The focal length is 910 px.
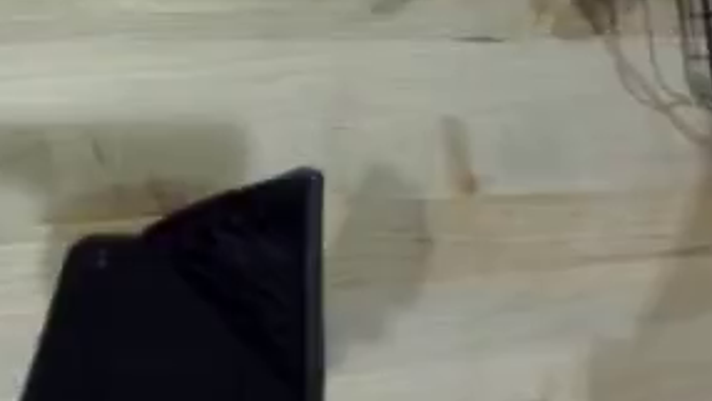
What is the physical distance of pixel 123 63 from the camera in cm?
46.1

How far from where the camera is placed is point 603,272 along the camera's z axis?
55.2 centimetres

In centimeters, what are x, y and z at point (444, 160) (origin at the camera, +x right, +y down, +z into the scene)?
(5.0, -2.3, 51.9)

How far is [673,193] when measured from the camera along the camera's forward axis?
22.42 inches

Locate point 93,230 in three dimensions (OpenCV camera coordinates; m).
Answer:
(-0.133, 0.015, 0.455)

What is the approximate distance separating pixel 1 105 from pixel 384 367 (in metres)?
0.24

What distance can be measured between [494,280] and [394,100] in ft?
0.39

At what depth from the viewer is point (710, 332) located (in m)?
0.58

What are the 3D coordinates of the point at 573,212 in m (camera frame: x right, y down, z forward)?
(0.129, 0.007, 0.547)

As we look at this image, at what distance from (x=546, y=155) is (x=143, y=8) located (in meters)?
0.25

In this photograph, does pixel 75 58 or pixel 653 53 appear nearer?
pixel 75 58

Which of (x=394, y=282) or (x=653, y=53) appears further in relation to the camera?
(x=653, y=53)

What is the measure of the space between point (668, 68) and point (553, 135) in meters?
0.09

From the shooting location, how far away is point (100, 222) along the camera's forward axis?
457 millimetres

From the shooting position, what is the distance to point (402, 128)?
0.51m

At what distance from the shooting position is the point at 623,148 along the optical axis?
0.56 meters

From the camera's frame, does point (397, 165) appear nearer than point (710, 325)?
Yes

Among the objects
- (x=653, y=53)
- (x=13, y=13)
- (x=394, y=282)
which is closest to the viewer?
(x=13, y=13)

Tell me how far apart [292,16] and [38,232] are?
0.18 m

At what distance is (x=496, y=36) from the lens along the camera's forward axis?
0.53m

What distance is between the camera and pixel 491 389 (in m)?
0.53

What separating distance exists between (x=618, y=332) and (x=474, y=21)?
205 mm

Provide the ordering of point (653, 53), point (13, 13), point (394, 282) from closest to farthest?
point (13, 13), point (394, 282), point (653, 53)
